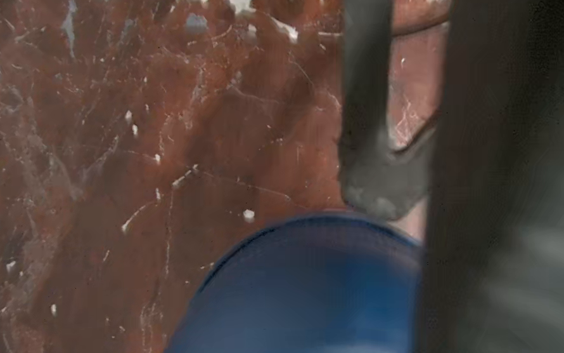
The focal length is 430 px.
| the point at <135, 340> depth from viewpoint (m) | 0.195 |
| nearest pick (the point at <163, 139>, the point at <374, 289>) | point at <374, 289> |
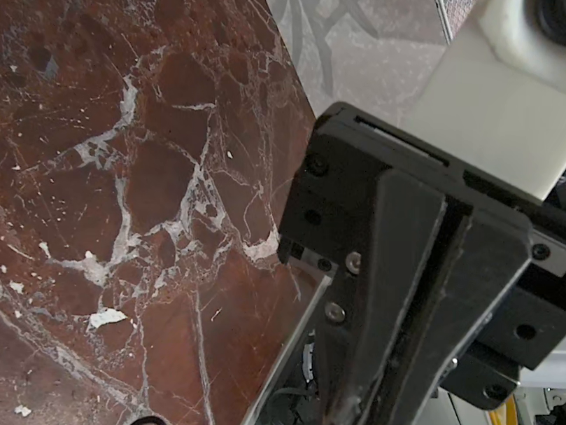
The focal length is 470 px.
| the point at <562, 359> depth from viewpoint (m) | 0.365 |
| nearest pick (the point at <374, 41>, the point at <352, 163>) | point at <352, 163> |
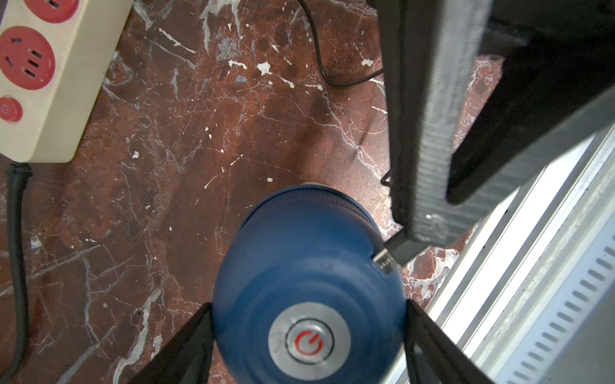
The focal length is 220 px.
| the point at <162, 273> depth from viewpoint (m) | 0.197 |
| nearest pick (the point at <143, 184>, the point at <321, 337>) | point at <321, 337> |
